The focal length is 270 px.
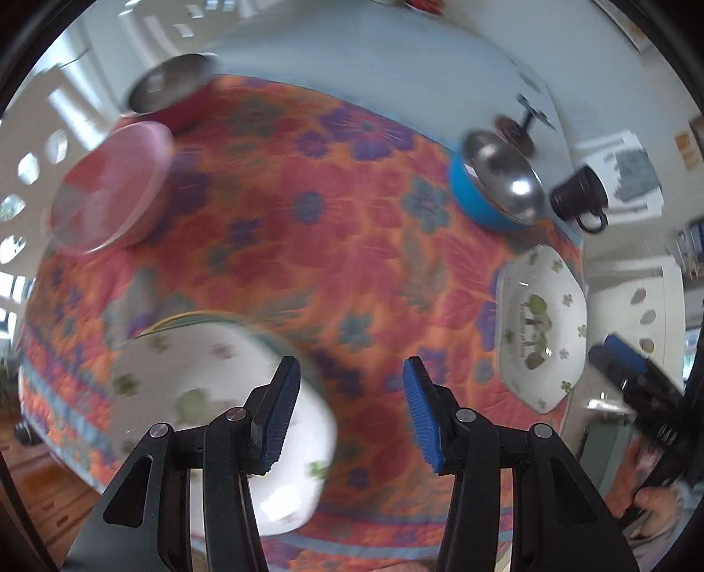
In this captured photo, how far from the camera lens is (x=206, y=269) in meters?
0.217

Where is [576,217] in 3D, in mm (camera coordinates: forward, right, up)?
(313, 371, 124)

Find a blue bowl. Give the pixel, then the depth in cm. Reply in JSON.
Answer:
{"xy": [473, 194], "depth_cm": 22.5}

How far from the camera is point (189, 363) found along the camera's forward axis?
182 millimetres

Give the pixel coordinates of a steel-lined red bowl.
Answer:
(169, 88)

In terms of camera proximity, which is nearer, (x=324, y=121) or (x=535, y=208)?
(x=535, y=208)

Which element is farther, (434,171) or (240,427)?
(434,171)

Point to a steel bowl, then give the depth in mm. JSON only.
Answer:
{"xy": [506, 175], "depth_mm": 255}

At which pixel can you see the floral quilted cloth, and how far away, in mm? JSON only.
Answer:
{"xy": [317, 247], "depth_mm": 240}

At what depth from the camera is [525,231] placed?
294mm

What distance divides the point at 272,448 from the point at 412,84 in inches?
18.45

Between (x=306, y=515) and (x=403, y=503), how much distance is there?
0.110m

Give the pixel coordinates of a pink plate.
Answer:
(109, 189)

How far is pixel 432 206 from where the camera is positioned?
0.890 feet

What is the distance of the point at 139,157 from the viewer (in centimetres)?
19.2

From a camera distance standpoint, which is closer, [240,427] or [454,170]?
[240,427]

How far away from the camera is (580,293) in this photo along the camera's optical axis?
265 millimetres

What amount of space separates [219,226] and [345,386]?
184mm

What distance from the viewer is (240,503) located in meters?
0.040

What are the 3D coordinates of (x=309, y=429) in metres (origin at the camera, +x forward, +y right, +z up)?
(0.177, -0.029, -0.099)

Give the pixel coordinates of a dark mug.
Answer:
(581, 196)

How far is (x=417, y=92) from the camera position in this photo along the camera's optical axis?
321 mm

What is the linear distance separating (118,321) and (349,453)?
0.825ft
